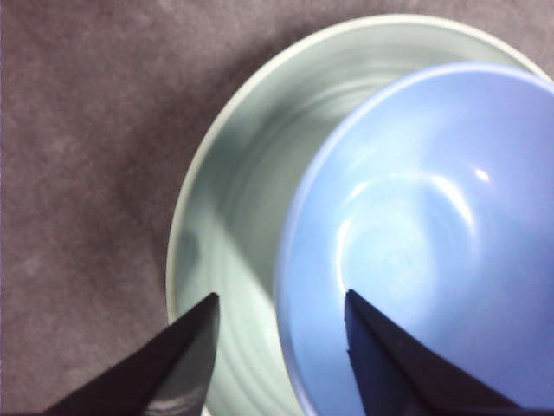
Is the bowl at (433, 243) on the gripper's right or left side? right
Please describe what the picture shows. The picture shows a shiny light blue bowl resting on a pale greenish-grey dish on a mottled brown surface, with two dark gripper fingers at the lower edge.
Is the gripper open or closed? The gripper is open.
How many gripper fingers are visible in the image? Two gripper fingers.
